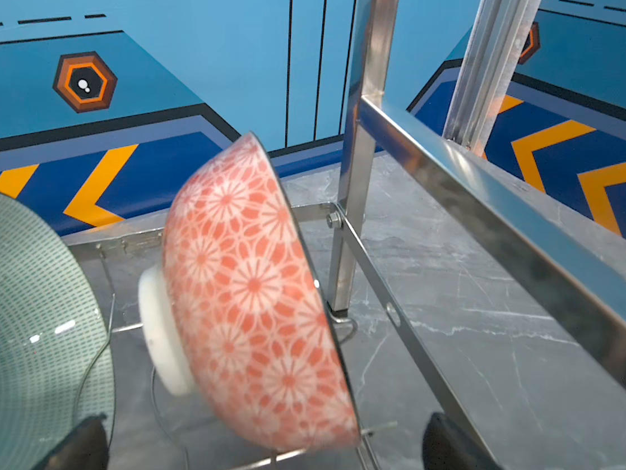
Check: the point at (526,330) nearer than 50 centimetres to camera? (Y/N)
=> Y.
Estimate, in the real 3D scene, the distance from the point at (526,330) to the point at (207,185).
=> About 25.7 centimetres.
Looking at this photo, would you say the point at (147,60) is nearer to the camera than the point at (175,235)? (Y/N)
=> N.
